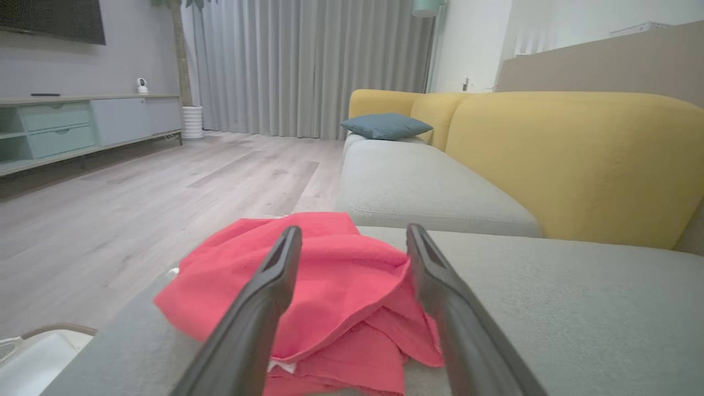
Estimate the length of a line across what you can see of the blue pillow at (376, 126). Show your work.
Actual span ≈ 62.5 cm
Edges: (342, 126), (432, 126)
Span in pixels = 432 - 342 = 90 px
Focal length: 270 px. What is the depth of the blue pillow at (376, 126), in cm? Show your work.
Depth = focal length · actual span / span in pixels = 270 · 62.5 / 90 = 187.5 cm
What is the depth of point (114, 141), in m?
1.924
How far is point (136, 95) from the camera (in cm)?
207.5
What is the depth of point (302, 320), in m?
0.218
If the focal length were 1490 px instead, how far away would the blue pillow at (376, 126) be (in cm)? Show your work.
Depth = focal length · actual span / span in pixels = 1490 · 62.5 / 90 = 1034.7 cm
